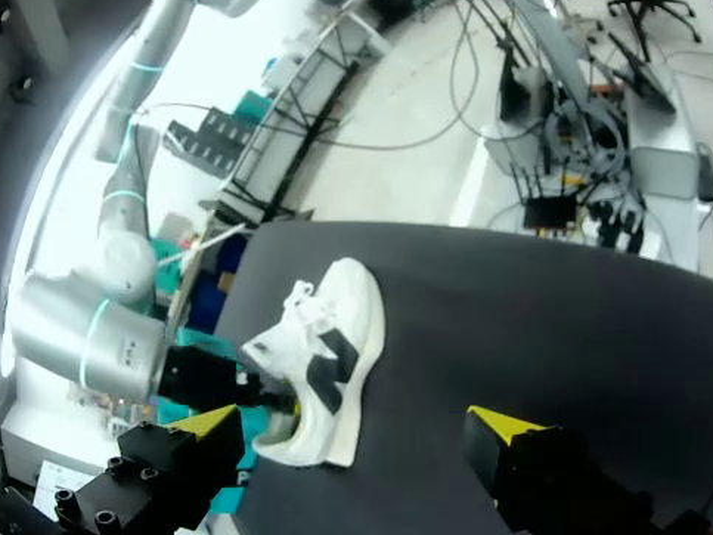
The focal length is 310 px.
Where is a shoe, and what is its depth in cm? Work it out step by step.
Location: (322, 346)
Edges: (246, 343), (368, 374)
Size in pixels = √((368 - 246)² + (374 - 343)²) = 126 px
Physical size ≈ 15.3 cm
Distance from the camera = focal length × physical size / size in pixels = 310 × 15.3 / 126 = 37.6 cm
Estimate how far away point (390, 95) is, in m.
2.396
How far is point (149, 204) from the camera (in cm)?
251.5
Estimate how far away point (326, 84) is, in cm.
321.5
